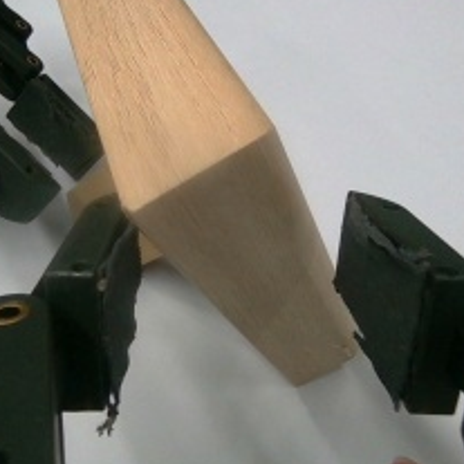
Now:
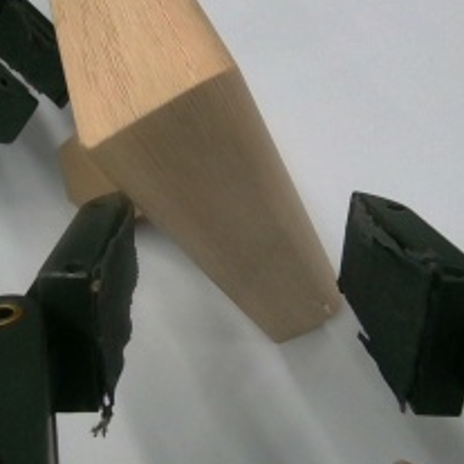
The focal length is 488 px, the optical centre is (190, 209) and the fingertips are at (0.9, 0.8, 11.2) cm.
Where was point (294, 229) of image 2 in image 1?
[320, 277]
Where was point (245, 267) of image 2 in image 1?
[269, 313]
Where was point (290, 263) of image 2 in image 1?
[315, 309]
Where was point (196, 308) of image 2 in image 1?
[212, 351]
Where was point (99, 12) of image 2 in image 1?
[130, 69]
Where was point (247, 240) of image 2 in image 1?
[277, 290]
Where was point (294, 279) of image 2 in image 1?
[318, 324]
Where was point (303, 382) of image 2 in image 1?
[323, 426]
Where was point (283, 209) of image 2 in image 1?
[312, 256]
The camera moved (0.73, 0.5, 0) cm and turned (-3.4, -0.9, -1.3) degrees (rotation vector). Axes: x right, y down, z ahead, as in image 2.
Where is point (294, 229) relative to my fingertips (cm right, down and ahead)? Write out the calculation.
Match in image 1: (320, 277)
Lens distortion: small
With the camera's turn undone = (320, 277) rotated by (3.4, 0.9, 1.3) degrees = (326, 251)
Parallax in x = 326 - 294 = 32 px
Pixels from centre = 326 - 190 = 136 px
Depth = (focal length * move right - pixels from centre * move ahead) / parallax = (488 * 0.73 - 136 * 0) / 32 = (356.24 - 0) / 32 = 356.24 / 32 = 11.1 cm
Right of the camera = (x - centre x) * depth / focal length = (294 - 190) * 11.1 / 488 = 2.4 cm
Down from the camera = (y - centre y) * depth / focal length = (229 - 209) * 11.1 / 488 = 0.5 cm
Offset = (right, down, depth) - fingertips = (2.4, 0.5, 11.1) - (0.9, 0.8, 11.2) = (1.5, -0.3, -0.1) cm
Between the fingers? yes
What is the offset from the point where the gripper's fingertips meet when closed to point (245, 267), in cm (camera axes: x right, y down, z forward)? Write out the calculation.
Match in image 1: (269, 313)
Lens distortion: small
With the camera's turn undone = (269, 313) rotated by (3.4, 0.9, 1.3) degrees = (274, 285)
Parallax in x = 274 - 245 = 29 px
Pixels from centre = 274 - 190 = 84 px
Depth = (focal length * move right - pixels from centre * move ahead) / parallax = (488 * 0.73 - 84 * 0) / 29 = (356.24 - 0) / 29 = 356.24 / 29 = 12.3 cm
Right of the camera = (x - centre x) * depth / focal length = (245 - 190) * 12.3 / 488 = 1.4 cm
Down from the camera = (y - centre y) * depth / focal length = (267 - 209) * 12.3 / 488 = 1.5 cm
Offset = (right, down, depth) - fingertips = (1.4, 1.5, 12.3) - (0.9, 0.8, 11.2) = (0.5, 0.7, 1.1) cm
Between the fingers? maybe
